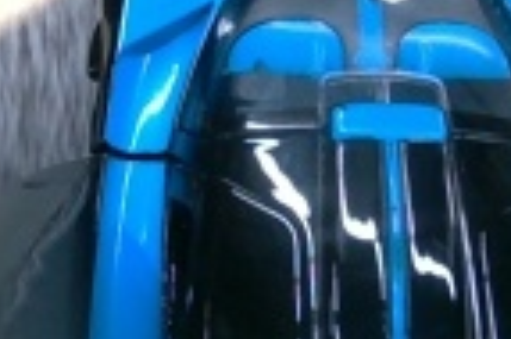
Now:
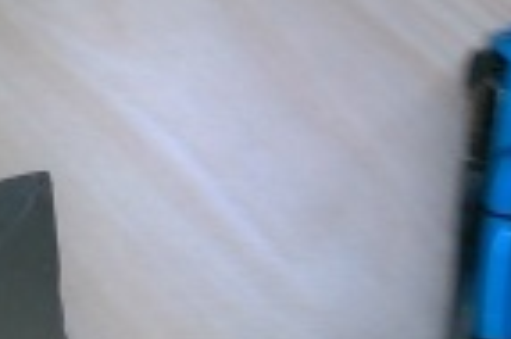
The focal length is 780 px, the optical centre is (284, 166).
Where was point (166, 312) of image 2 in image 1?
out of view
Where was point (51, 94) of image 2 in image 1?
hidden
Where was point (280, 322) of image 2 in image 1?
out of view
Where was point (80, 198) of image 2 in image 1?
out of view
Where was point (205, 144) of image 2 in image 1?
out of view
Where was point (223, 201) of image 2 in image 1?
out of view
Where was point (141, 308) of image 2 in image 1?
out of view
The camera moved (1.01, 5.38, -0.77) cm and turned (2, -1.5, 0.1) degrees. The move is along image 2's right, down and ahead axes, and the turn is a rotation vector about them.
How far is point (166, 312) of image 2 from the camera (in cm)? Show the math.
In image 1: out of view, so can't triangulate
Estimated depth ≈ 16.6 cm
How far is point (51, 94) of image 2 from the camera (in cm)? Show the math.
In image 1: hidden, so can't triangulate
Estimated depth ≈ 19.3 cm
